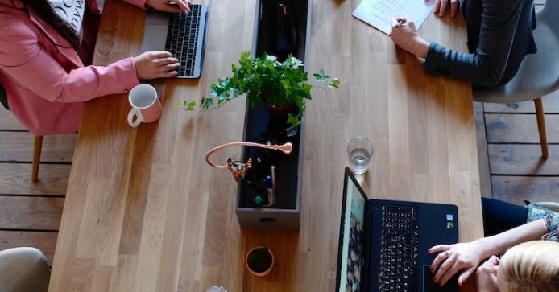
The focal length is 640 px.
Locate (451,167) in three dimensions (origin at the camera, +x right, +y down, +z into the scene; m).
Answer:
(0.50, 0.06, 1.84)

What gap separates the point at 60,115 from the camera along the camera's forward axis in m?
2.34

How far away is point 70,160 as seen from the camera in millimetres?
2886

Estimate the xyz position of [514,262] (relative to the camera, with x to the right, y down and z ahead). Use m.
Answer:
(0.56, 0.28, 1.49)

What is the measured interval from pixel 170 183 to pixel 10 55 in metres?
0.64

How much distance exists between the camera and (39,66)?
2.01 metres

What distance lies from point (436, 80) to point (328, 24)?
1.33 ft

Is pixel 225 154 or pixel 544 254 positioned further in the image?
pixel 225 154

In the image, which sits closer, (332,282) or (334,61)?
(332,282)

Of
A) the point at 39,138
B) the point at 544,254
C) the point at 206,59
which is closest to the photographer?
the point at 544,254

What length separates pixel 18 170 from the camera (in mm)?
2886

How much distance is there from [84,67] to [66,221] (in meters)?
0.48

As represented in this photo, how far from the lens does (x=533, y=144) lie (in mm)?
2787

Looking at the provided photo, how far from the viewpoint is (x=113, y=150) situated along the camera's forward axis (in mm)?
1933

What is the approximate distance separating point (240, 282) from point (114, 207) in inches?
16.7

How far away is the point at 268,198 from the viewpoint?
66.9 inches

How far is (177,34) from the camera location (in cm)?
209

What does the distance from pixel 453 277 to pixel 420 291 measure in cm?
10

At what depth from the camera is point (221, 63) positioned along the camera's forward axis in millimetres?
2045

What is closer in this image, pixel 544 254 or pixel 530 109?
pixel 544 254

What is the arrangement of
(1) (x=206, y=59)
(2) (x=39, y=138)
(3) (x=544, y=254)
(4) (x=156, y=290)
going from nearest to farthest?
(3) (x=544, y=254) → (4) (x=156, y=290) → (1) (x=206, y=59) → (2) (x=39, y=138)

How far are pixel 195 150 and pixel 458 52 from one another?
865mm

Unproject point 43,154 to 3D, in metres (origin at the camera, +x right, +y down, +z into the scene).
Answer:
(-1.04, 0.04, 2.91)
